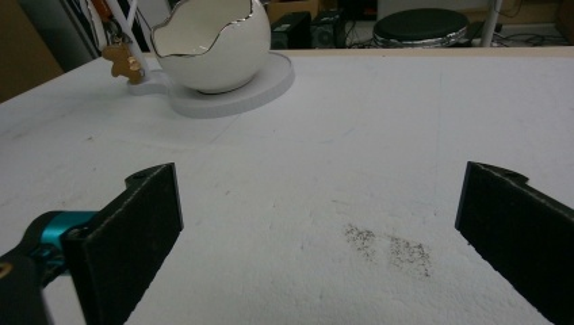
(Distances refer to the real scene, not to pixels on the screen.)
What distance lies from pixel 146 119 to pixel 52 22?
5.061 ft

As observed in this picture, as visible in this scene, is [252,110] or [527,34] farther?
[527,34]

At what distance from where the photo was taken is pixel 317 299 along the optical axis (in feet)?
0.517

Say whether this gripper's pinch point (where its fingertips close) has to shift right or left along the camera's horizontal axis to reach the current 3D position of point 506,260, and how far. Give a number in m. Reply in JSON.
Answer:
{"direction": "right", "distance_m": 0.048}

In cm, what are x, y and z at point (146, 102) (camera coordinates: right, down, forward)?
(-19.2, -8.2, 40.2)

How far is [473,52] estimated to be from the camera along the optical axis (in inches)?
14.09

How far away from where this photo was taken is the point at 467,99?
280mm

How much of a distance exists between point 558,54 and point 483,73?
0.282 feet

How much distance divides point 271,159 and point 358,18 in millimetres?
2085

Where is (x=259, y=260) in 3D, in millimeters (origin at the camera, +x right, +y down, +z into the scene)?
(-17, 61, 182)

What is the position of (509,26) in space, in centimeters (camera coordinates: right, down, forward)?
(141.6, -86.2, 185.6)

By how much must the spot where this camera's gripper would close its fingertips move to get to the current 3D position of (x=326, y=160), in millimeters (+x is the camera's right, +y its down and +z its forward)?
(24, -8, 132)

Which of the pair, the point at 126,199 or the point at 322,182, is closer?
the point at 126,199

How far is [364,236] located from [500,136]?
14.8 cm

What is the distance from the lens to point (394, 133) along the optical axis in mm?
257

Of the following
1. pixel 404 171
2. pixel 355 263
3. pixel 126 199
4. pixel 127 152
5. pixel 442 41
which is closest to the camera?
pixel 126 199

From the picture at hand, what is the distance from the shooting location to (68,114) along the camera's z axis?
0.415 meters

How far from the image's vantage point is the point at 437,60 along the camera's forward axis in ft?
1.162

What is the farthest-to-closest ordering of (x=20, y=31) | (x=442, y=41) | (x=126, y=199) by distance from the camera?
1. (x=20, y=31)
2. (x=442, y=41)
3. (x=126, y=199)

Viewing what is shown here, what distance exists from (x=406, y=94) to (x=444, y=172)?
0.400 feet

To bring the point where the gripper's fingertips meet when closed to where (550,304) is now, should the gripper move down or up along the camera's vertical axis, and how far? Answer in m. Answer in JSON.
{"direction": "down", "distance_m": 0.025}

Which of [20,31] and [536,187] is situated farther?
[20,31]

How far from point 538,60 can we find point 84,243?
42.2 cm

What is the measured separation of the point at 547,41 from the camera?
1649mm

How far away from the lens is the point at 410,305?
148mm

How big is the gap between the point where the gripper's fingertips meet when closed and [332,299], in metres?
0.082

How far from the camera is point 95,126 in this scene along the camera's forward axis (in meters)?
0.369
